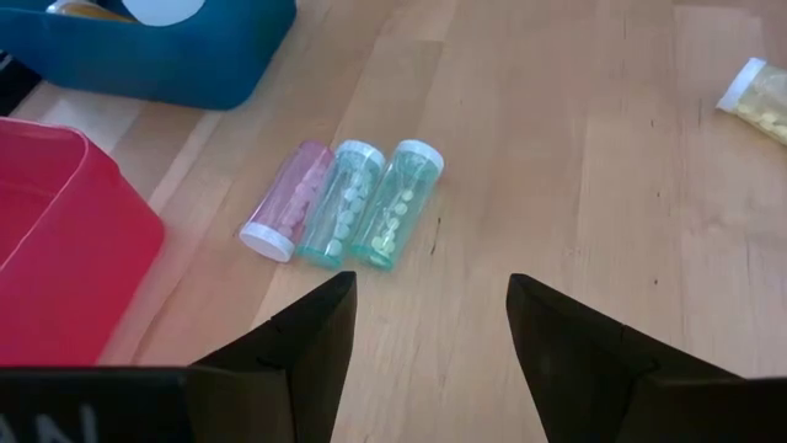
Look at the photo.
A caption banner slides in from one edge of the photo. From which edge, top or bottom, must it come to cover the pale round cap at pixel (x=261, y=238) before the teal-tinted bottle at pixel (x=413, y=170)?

Bottom.

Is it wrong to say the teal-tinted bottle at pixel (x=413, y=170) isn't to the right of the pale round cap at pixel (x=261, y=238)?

Yes.

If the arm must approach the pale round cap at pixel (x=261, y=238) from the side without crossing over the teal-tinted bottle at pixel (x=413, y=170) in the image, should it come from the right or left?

Left.

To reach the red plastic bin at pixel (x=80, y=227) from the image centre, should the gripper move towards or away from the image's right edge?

Away from.

